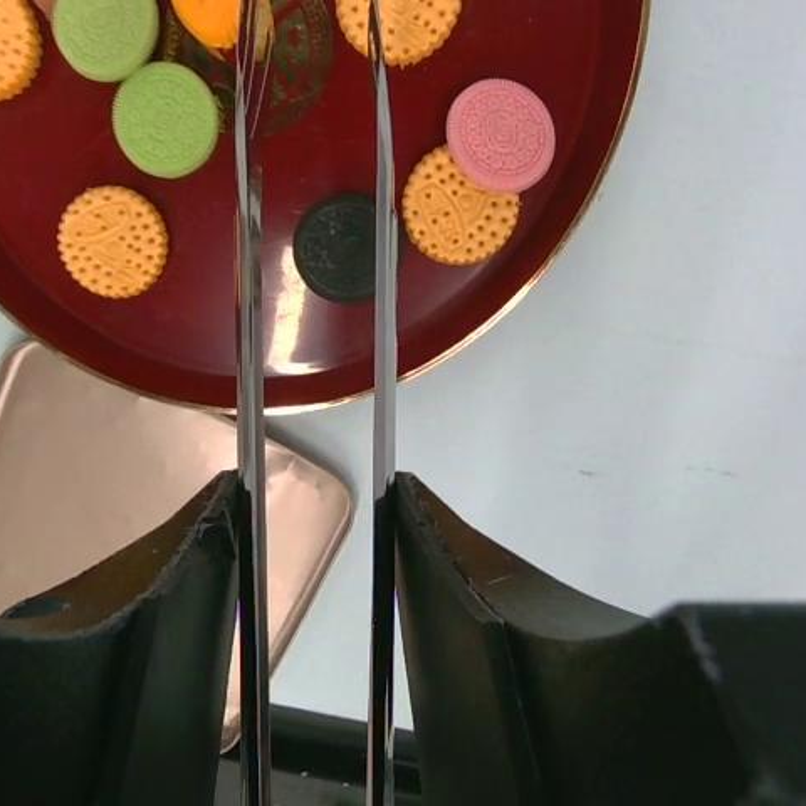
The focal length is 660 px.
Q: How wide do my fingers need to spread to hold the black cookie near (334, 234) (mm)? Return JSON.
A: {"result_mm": 33}
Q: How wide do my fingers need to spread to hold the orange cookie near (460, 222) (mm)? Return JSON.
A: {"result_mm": 32}
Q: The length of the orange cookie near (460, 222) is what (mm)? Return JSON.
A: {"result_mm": 47}
